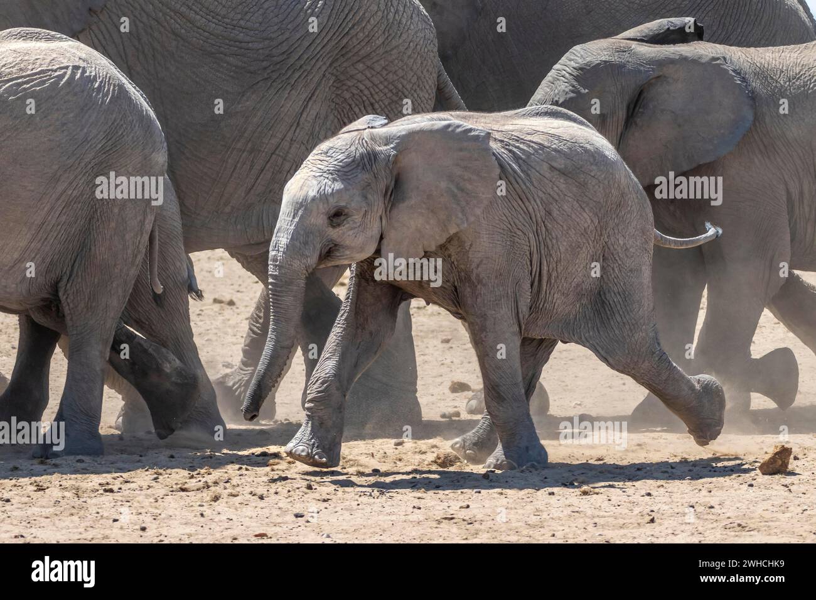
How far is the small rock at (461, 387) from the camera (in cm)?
2037.5
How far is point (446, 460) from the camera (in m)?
13.914
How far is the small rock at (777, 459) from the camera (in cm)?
1258.6
